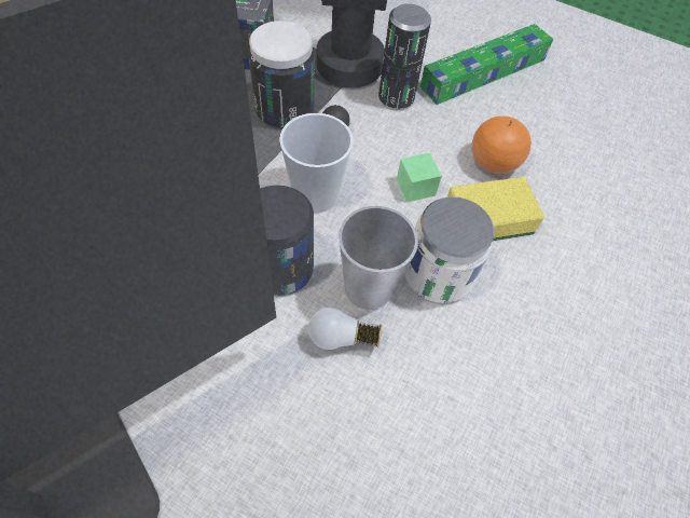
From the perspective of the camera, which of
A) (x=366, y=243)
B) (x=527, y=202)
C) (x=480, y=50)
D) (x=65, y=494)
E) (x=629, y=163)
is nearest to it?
(x=65, y=494)

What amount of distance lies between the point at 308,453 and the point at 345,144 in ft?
1.110

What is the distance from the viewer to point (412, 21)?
65.6 centimetres

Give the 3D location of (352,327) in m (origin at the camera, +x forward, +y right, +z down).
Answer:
(0.544, 0.007, 0.070)

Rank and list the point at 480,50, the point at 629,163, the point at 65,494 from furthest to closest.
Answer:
the point at 480,50 → the point at 629,163 → the point at 65,494

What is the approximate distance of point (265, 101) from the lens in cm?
69.2

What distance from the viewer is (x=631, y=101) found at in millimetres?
800

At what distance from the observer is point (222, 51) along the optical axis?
24.4 centimetres

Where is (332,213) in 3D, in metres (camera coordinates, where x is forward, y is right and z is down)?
(0.662, -0.015, -0.057)

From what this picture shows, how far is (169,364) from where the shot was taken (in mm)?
439

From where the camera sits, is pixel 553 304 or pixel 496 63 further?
pixel 496 63

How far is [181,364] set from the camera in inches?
17.79

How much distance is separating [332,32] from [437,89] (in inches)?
6.56

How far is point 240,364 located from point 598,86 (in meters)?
0.673

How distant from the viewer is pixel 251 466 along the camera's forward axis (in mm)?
503

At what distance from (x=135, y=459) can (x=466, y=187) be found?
0.463 metres

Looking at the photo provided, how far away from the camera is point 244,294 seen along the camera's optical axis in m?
0.427

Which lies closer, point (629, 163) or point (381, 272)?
point (381, 272)

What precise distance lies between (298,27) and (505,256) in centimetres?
38.3

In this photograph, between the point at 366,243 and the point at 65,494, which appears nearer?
the point at 65,494

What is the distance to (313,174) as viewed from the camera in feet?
1.914

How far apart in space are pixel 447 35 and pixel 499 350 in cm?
54.0

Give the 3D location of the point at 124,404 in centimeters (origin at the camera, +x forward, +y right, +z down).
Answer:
(44.3, -18.3, 12.1)
